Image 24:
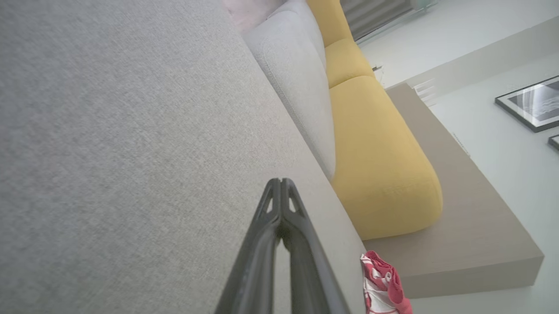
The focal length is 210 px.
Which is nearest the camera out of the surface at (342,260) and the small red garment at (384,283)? The surface at (342,260)
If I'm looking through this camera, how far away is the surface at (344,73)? Roughly 64.9 inches
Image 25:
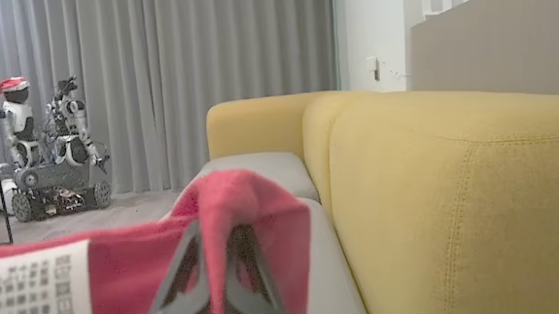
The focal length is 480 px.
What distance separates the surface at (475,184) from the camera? Roughly 20.9 inches
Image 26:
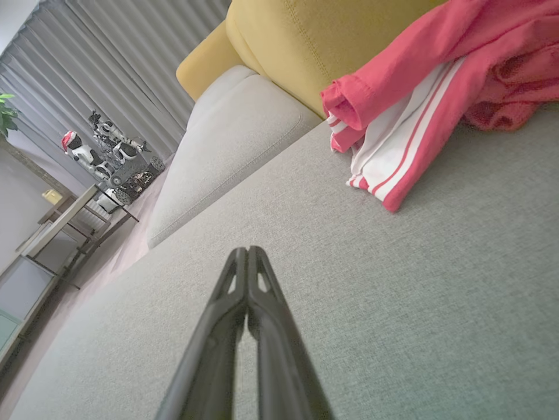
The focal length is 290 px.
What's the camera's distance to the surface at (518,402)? Roughly 5.2 inches
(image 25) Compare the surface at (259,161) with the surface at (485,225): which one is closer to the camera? The surface at (485,225)
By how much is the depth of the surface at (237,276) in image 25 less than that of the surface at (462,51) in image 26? 5.4 inches
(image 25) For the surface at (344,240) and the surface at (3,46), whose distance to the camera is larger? The surface at (3,46)
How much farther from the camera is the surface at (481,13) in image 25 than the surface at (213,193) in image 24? 38.5 inches
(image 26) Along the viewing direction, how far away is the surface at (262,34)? Roughly 31.3 inches
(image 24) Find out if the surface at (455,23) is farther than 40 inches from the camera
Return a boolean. True
